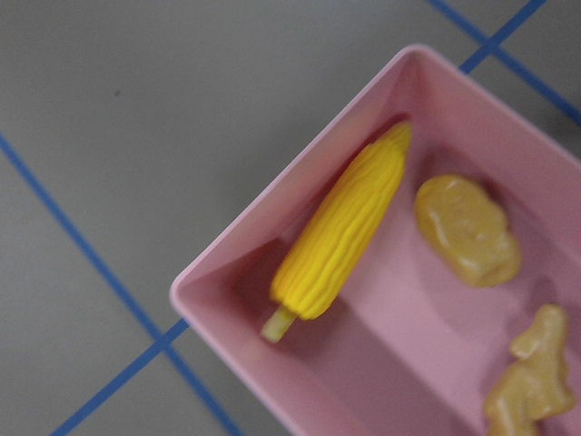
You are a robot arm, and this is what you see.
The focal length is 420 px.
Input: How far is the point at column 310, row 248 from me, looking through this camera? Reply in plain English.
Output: In camera coordinates, the point at column 310, row 248 has a depth of 32.2 cm.
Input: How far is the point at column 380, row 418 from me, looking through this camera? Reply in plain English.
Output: In camera coordinates, the point at column 380, row 418 has a depth of 34.2 cm.
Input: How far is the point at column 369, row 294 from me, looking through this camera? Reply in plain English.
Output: In camera coordinates, the point at column 369, row 294 has a depth of 35.7 cm.
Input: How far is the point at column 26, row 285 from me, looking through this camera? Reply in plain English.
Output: In camera coordinates, the point at column 26, row 285 has a depth of 40.7 cm.
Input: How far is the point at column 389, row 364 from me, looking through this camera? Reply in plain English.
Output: In camera coordinates, the point at column 389, row 364 has a depth of 34.7 cm.
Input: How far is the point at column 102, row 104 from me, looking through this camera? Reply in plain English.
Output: In camera coordinates, the point at column 102, row 104 has a depth of 42.1 cm.
